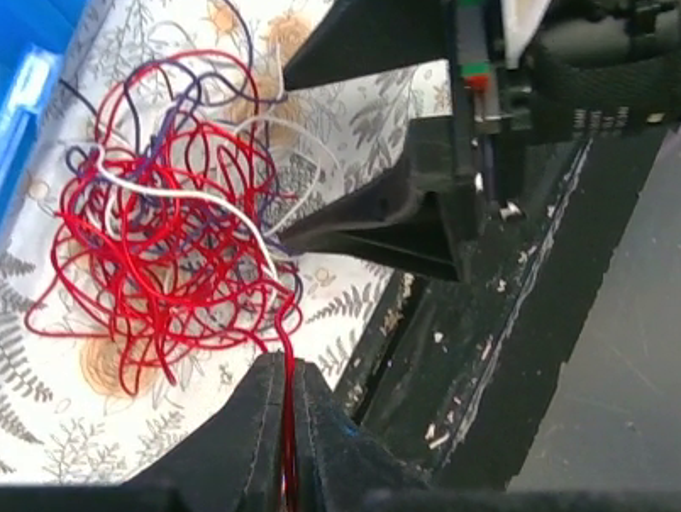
Camera-wise, point 632,53 or point 307,273, which is closer? point 632,53
What's the spatial distance between point 280,53 and point 404,83? [inches] No need to be exact. 3
Can you tell how far point 136,131 is from the camera? [inches] No need to be exact. 13
Estimate how far from the lens point 404,83 is. [inches] No need to be exact. 15
Estimate the distance between the camera and point 493,9. [inches] No need to be exact. 8
What is the distance between the camera and point 280,53? [inches] No need to be exact. 14
